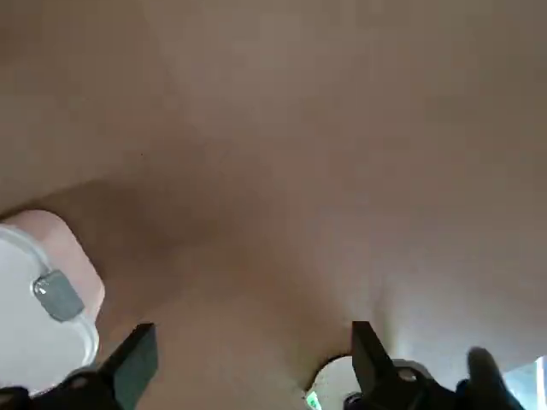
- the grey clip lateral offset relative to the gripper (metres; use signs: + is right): -0.270
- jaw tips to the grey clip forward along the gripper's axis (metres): 0.258
